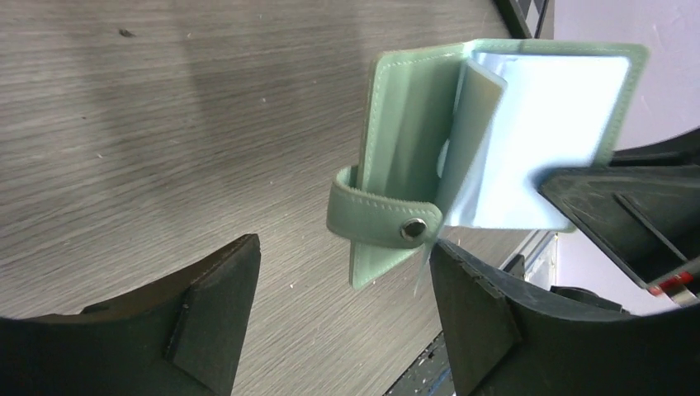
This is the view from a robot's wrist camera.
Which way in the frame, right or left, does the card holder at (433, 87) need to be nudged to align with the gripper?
left
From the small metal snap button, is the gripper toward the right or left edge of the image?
left
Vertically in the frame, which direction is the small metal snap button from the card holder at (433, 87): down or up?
down
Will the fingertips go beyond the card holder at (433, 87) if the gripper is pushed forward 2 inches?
Yes
